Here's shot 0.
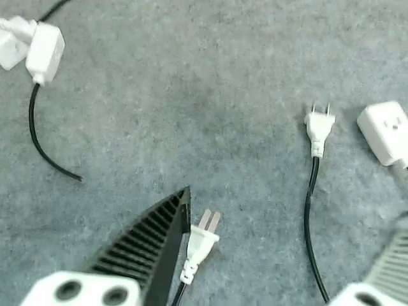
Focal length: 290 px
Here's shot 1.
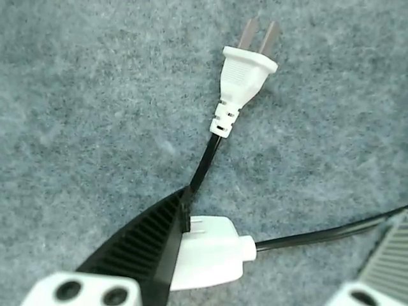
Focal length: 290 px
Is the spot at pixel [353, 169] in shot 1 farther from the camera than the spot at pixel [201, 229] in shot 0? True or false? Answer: False
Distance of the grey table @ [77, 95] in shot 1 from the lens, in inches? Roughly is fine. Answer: About 6 inches
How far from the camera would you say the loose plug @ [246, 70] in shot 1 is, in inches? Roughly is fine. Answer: About 5 inches
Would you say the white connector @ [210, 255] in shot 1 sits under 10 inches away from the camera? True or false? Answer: True
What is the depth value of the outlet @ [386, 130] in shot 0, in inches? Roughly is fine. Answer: About 9 inches
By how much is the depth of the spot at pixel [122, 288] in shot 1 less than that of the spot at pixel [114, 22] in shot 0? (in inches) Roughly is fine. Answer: 10 inches
